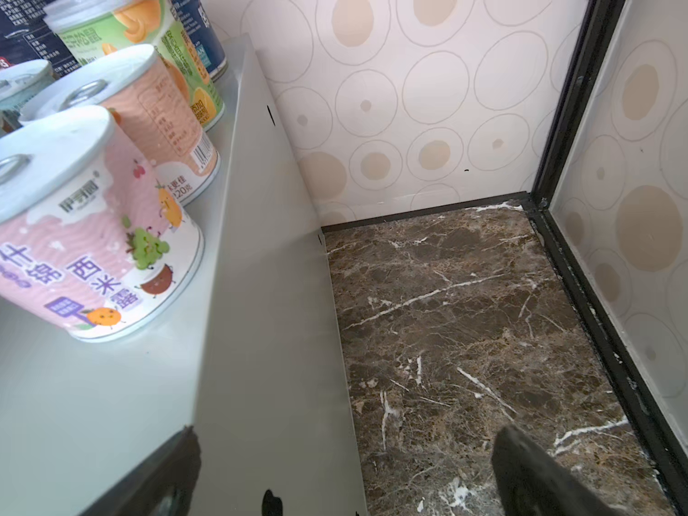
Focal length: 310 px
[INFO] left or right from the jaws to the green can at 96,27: left
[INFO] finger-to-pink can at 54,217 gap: 11.6 centimetres
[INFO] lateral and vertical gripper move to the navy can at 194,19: left 13.5 centimetres, up 15.5 centimetres
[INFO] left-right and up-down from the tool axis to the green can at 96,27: left 14.6 centimetres, up 12.8 centimetres
